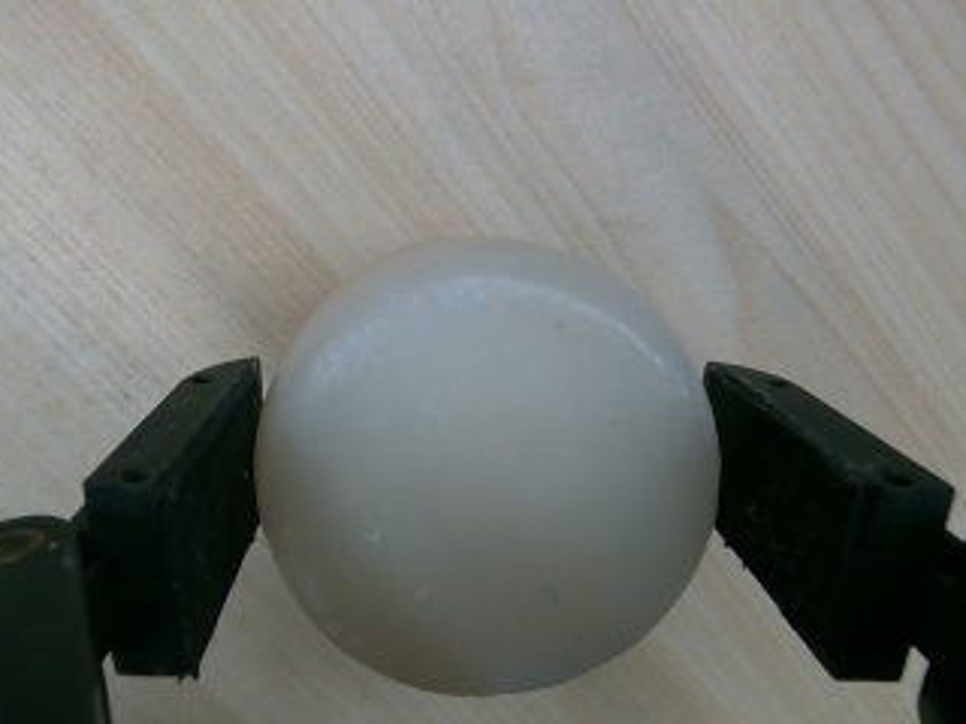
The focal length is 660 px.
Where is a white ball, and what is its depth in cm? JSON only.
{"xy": [490, 444], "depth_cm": 7.5}
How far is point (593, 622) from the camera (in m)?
0.079
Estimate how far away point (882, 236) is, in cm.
14.3
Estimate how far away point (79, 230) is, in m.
0.124
